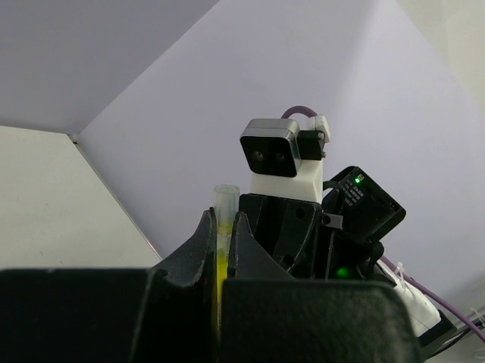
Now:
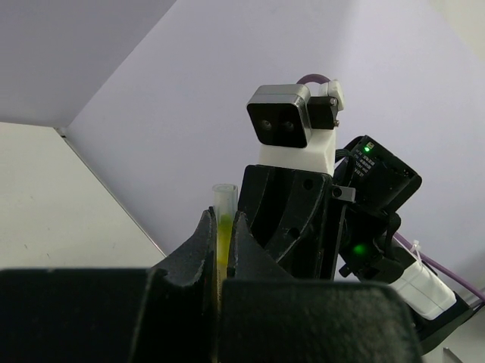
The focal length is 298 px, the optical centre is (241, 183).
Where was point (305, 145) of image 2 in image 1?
moved
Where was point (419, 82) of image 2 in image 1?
[417, 120]
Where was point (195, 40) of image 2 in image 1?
[210, 62]
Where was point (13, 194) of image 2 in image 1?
[28, 200]
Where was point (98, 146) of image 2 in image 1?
[107, 154]
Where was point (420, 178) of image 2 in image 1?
moved
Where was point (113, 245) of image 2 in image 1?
[117, 253]
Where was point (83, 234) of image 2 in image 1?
[91, 242]
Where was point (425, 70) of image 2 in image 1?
[423, 110]
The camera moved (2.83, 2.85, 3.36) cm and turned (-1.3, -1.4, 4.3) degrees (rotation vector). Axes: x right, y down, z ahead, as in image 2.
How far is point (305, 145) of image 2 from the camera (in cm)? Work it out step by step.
In image 1: it moved, so can't triangulate
Depth ≈ 21.8 cm
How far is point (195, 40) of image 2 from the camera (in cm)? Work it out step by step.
In image 1: (210, 62)
Lens distortion: small
Corrected for the turn = (210, 62) rotated by (1.3, 1.4, -4.3) degrees = (208, 57)
Disparity in y = 57 - 40 = 17 px
Pixels from centre = 57 - 183 = -126 px
Depth = (focal length × move down - pixels from centre × move ahead) / disparity = (298 × 2.85 - (-126) × 3.36) / 17 = (849.3 - (-423.36)) / 17 = 1272.66 / 17 = 74.9 cm
